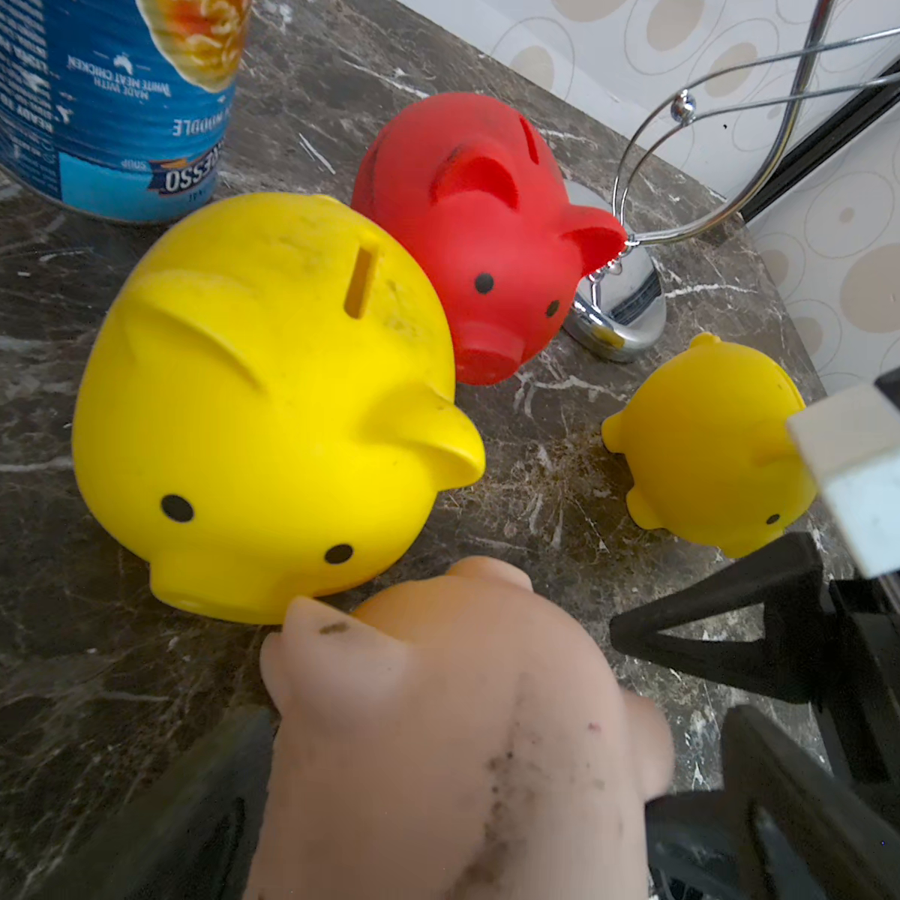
- the pale pink piggy bank located at column 448, row 741 lateral offset from jaws: Left: 10mm.
- the large yellow piggy bank located at column 261, row 406 lateral side relative to the gripper: Left.
- gripper-frame vertical shift to the pale pink piggy bank located at column 448, row 741: Down: 15mm.
- TCP approach offset of the pale pink piggy bank located at column 448, row 741: 9mm.
- TCP to the large yellow piggy bank located at column 261, row 406 along tool axis: 41mm.
